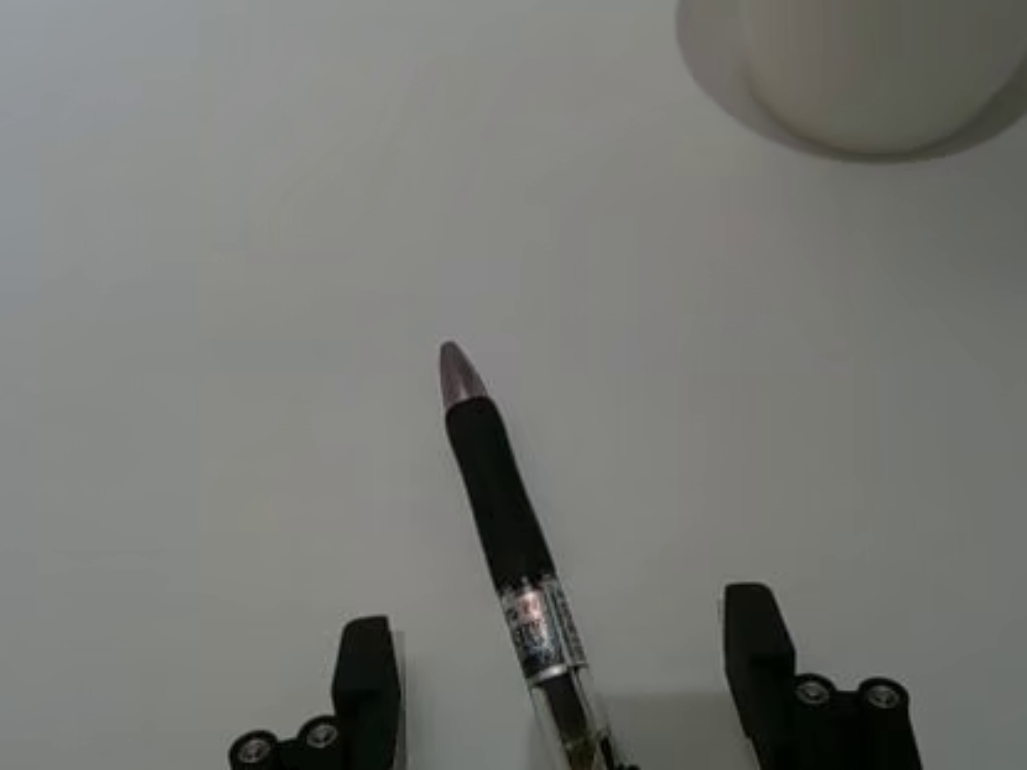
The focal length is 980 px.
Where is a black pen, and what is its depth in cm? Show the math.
Location: (518, 555)
Edges: (497, 591), (556, 572)
Apparent size = √((556 − 497)² + (591 − 572)²) = 62 px
Physical size ≈ 1.1 cm
Distance from the camera = focal length × physical size / apparent size = 980 × 1.1 / 62 = 17.4 cm
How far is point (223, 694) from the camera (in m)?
0.179
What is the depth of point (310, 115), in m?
0.226
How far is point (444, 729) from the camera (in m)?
0.175
